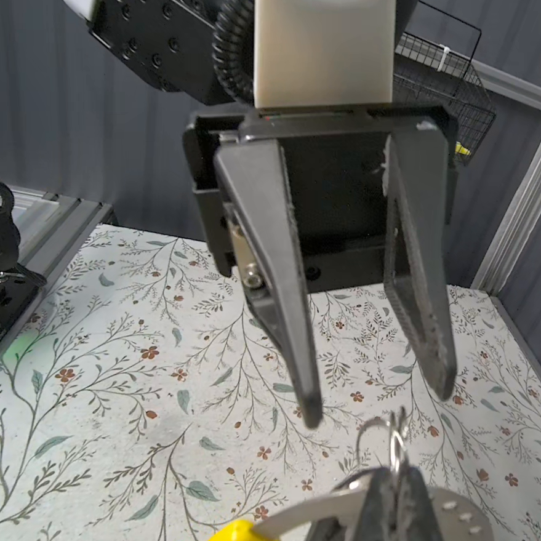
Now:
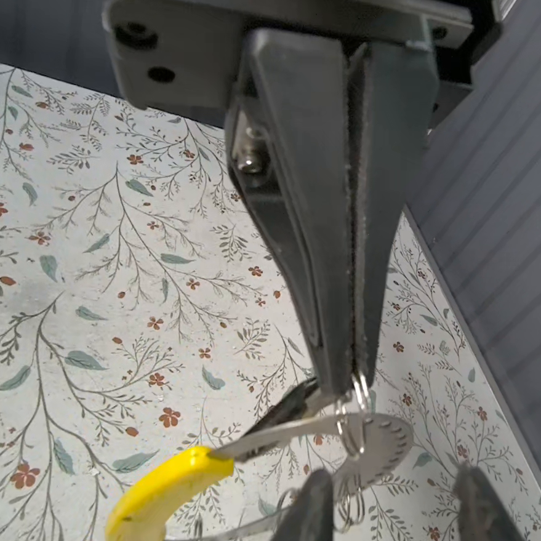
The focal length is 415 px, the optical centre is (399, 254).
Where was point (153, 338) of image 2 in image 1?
[261, 468]
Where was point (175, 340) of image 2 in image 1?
[281, 470]
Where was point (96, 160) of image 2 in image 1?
[228, 303]
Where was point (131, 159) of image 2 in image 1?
hidden
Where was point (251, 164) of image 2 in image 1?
moved
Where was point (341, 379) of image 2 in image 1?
moved
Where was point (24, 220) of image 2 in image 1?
[169, 359]
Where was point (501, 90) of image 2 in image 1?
out of view
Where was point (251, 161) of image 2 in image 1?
moved
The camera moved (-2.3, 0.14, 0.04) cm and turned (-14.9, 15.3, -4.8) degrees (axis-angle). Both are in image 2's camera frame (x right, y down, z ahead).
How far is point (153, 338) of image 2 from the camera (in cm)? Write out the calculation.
Same point in image 1: (261, 468)
Lens distortion: small, but non-square pixels can throw off triangulation
Depth ≈ 40.0 cm
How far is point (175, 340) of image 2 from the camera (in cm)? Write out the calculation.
Same point in image 1: (281, 470)
Lens distortion: small, but non-square pixels can throw off triangulation
Depth ≈ 41.0 cm
